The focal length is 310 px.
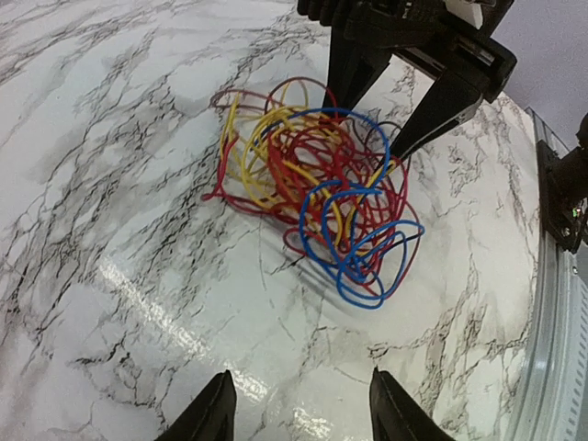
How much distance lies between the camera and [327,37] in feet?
0.98

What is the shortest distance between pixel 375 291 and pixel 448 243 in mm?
78

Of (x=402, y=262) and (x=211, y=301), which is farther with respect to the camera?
(x=402, y=262)

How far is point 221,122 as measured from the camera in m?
0.20

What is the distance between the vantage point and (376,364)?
0.16m

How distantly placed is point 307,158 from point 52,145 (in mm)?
173

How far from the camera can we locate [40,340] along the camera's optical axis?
11.0 centimetres

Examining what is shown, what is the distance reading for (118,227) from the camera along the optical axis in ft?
0.49

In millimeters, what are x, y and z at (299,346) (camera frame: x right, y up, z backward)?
(0, -61, -149)

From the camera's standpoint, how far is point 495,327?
0.621 feet

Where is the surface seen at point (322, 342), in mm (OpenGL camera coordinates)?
(12, -60, -154)

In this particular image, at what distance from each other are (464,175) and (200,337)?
25.0 cm

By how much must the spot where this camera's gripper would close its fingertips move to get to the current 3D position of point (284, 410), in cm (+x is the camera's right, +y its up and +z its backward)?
(-0.8, -3.6, -3.9)

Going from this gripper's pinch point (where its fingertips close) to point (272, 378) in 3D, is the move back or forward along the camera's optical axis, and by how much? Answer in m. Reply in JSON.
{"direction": "forward", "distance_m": 0.045}

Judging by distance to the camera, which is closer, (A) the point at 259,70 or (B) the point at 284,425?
(B) the point at 284,425

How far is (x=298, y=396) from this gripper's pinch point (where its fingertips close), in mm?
54

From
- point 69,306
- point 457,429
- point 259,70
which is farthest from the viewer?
point 259,70

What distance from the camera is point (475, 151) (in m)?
0.28

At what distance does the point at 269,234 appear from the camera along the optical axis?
17.3cm

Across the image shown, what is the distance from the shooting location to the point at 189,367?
0.13 meters

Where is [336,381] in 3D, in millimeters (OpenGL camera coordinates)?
(19, -80, -146)

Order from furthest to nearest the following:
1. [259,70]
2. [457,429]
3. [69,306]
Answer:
[259,70]
[457,429]
[69,306]

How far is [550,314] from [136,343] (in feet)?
1.08

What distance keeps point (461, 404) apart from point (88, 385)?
0.21m

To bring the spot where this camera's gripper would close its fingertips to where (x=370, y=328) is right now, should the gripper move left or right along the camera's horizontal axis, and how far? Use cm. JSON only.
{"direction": "right", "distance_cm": 3.9}

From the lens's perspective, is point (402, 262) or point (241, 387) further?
point (402, 262)

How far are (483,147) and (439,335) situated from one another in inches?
8.86
